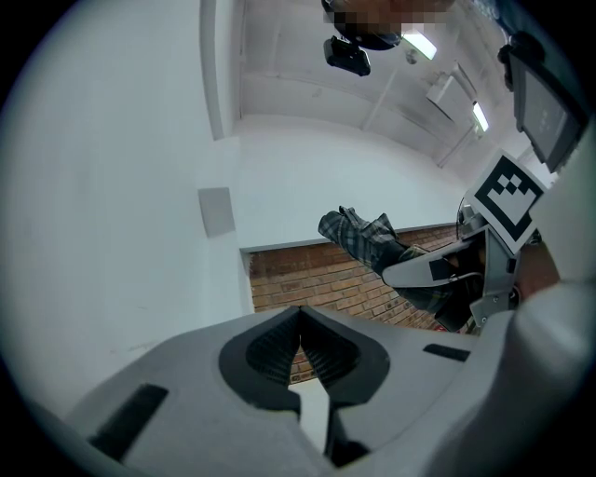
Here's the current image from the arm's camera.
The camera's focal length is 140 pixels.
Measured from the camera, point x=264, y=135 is one hundred nineteen centimetres away.
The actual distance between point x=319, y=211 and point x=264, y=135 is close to one hundred one centimetres.
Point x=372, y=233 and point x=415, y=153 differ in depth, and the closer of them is point x=372, y=233.
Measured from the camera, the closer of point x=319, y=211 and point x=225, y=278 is point x=225, y=278.
